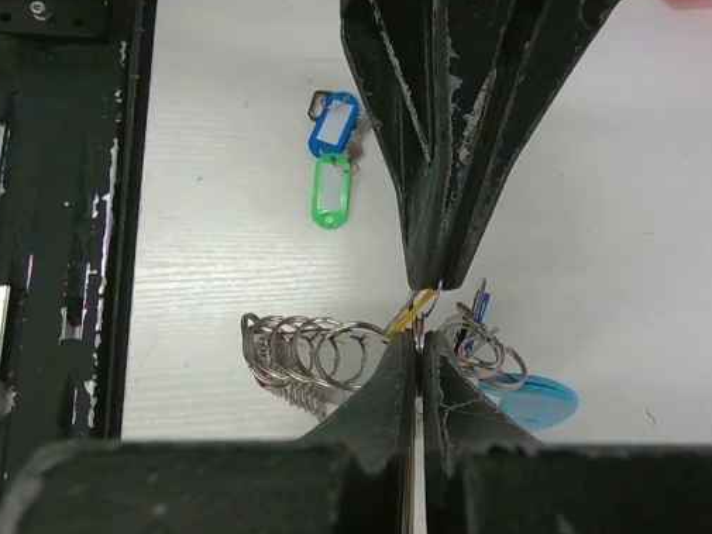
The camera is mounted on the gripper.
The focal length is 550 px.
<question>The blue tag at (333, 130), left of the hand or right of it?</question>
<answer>left</answer>
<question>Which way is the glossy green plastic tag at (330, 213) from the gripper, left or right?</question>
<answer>left</answer>
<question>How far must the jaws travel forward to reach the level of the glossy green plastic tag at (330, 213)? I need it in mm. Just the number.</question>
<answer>163</answer>
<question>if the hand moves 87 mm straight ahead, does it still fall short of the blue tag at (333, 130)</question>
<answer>Yes.</answer>
